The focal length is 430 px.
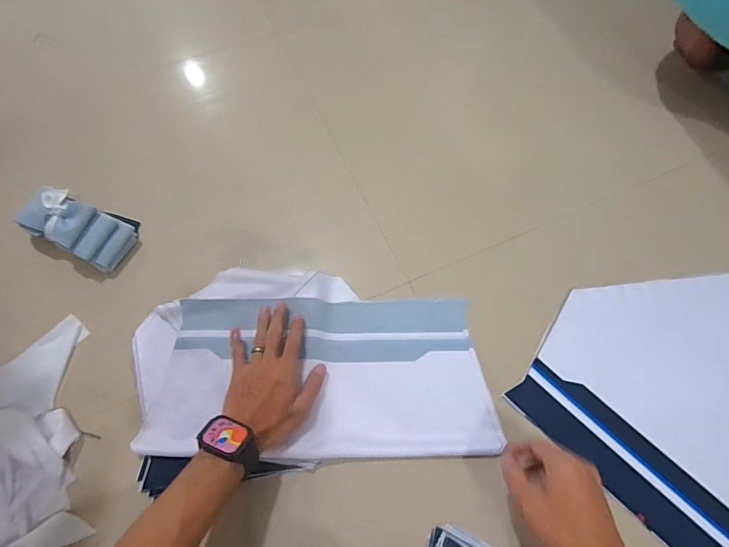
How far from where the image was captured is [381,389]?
1.810ft

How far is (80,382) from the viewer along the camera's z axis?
22.49 inches

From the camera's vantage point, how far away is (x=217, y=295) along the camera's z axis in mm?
602

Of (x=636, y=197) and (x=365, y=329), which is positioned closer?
(x=365, y=329)

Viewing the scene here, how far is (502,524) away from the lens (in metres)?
0.487

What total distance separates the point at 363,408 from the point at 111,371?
34.1cm

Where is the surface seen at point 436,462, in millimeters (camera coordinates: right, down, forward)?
(87, 230, 522)

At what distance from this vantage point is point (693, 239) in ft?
2.380

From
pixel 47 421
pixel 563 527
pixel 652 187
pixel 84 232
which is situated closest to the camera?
pixel 563 527

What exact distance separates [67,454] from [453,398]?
0.476m

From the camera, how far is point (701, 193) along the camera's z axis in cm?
71.3

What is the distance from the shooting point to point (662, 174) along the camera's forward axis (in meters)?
0.750

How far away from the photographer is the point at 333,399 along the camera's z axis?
0.539 metres

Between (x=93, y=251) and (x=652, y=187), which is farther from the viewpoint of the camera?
(x=652, y=187)

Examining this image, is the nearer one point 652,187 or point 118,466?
point 118,466

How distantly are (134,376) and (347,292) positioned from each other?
0.995 feet

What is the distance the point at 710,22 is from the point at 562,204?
1.221ft

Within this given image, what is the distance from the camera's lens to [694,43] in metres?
0.785

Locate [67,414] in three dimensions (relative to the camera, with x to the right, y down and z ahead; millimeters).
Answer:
(-374, 177, 541)

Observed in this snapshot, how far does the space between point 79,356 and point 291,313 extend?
0.298 m

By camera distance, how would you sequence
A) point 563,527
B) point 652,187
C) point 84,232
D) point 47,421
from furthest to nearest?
1. point 652,187
2. point 84,232
3. point 47,421
4. point 563,527

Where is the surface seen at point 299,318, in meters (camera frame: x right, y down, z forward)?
(-0.085, 0.059, 0.564)

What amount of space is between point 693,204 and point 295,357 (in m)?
0.702
